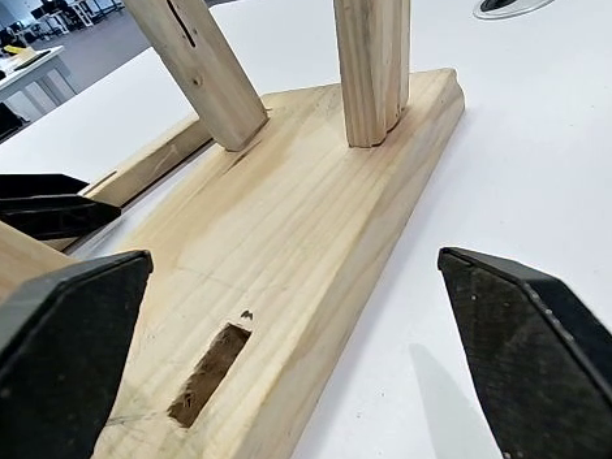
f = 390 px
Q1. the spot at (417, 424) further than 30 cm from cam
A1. no

